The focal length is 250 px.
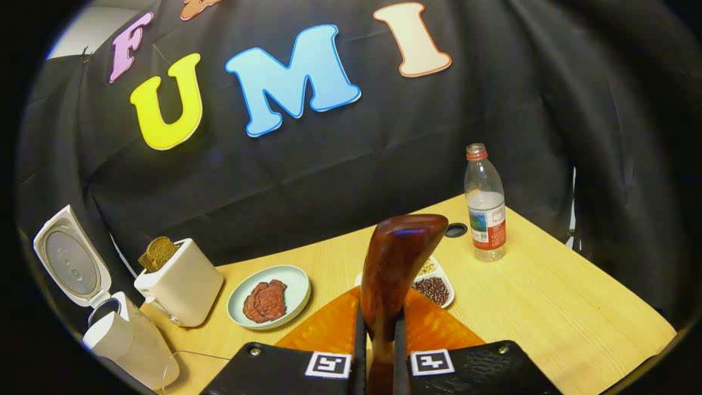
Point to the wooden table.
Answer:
(574,324)

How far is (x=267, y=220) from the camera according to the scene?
0.762 metres

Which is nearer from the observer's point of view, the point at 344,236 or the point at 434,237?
the point at 434,237

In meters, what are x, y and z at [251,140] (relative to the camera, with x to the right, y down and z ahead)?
(-0.300, -0.186, 0.673)

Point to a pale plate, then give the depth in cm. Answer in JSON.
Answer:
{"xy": [237, 302], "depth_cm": 46.3}

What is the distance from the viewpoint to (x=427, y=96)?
24.40 inches

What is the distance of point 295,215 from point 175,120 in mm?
556

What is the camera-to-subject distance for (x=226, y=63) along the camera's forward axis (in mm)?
580

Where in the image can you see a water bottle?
[485, 206]

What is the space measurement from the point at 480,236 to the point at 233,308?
0.513 m

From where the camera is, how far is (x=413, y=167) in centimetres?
69.7

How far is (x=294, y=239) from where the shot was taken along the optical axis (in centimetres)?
78.8

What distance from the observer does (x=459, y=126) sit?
645 millimetres

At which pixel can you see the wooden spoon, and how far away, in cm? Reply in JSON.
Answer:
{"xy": [395, 264], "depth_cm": 8.4}

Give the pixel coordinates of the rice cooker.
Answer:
[127,343]

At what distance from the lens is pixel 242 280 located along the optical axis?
0.564 m

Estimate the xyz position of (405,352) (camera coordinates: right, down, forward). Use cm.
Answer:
(1.8, 6.7, 7.3)

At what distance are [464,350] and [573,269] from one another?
13.61 inches

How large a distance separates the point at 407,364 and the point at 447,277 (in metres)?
0.341

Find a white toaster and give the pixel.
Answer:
(181,283)

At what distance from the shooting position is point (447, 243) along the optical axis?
0.448m

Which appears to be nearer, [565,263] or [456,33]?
[565,263]

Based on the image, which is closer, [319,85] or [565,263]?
[565,263]
